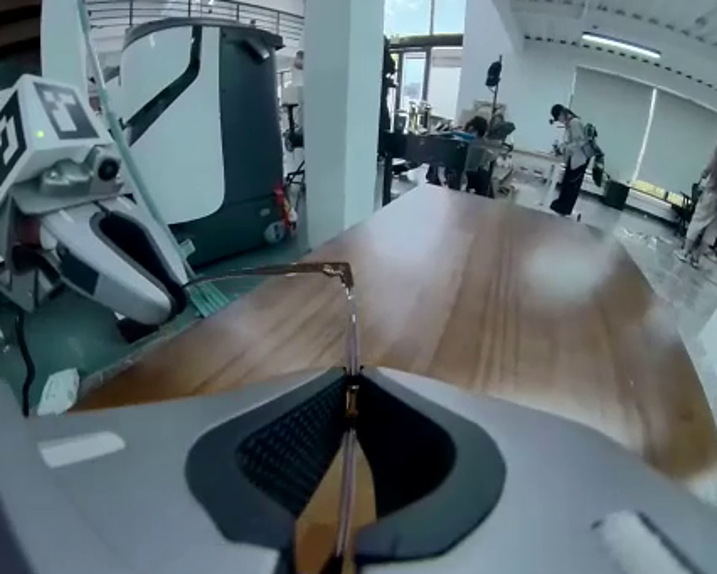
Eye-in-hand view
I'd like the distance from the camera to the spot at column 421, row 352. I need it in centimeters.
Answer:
The depth is 25.6 cm.
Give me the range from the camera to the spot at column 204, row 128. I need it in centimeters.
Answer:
The camera is 78.1 cm from the spot at column 204, row 128.
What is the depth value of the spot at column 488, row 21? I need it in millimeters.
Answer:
It's roughly 3016 mm from the lens.
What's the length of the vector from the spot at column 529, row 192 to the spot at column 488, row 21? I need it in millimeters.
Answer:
It's about 4252 mm.
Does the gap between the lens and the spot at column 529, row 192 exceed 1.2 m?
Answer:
Yes.
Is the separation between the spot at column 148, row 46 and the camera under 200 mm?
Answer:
No.
